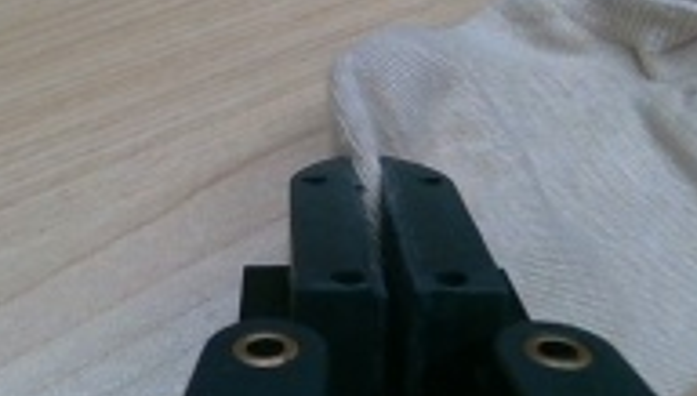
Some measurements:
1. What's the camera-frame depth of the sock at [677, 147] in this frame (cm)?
15.8
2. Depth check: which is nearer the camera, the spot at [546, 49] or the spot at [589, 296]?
spot at [589, 296]
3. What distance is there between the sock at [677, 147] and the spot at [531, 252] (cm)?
5.1
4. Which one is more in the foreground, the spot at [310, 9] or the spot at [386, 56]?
spot at [386, 56]
